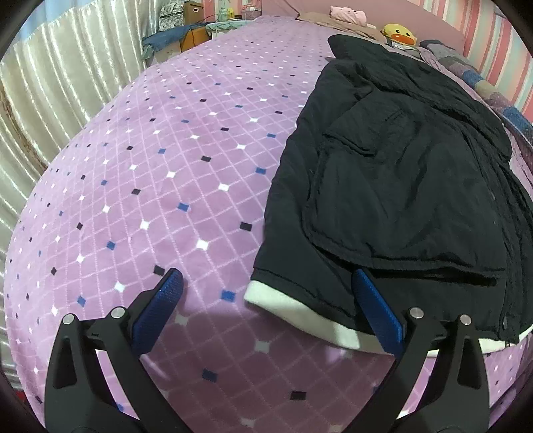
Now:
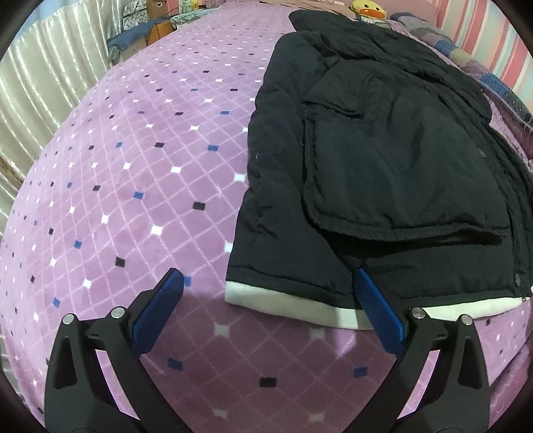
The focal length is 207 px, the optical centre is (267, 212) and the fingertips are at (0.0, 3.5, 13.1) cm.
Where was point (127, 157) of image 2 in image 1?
[170, 165]
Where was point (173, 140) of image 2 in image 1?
[219, 156]
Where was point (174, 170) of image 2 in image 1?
[222, 188]
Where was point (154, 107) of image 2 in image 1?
[198, 118]
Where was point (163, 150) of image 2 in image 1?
[209, 164]
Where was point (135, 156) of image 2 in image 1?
[180, 166]
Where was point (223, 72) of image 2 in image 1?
[266, 92]
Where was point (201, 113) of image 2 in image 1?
[247, 132]
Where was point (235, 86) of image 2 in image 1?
[279, 109]
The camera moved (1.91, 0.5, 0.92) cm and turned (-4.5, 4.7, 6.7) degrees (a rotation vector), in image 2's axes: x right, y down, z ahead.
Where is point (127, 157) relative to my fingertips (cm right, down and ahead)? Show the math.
In image 1: (170, 165)
Lens distortion: too large to triangulate
Depth ≈ 14.5 cm
Right of the camera ≈ -12.2 cm
Down from the camera ≈ -4.8 cm
Offset = (right, down, depth) − fingertips = (-12.2, -4.8, 14.5) − (0.0, 3.5, 13.1) = (-12.2, -8.3, 1.4) cm
Between the fingers? no
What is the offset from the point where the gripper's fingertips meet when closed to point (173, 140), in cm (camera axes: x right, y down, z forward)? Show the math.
In image 1: (219, 156)
Lens distortion: too large to triangulate
Depth ≈ 15.8 cm
Right of the camera ≈ -8.1 cm
Down from the camera ≈ -6.2 cm
Offset = (right, down, depth) − fingertips = (-8.1, -6.2, 15.8) − (0.0, 3.5, 13.1) = (-8.1, -9.7, 2.7) cm
Between the fingers? no
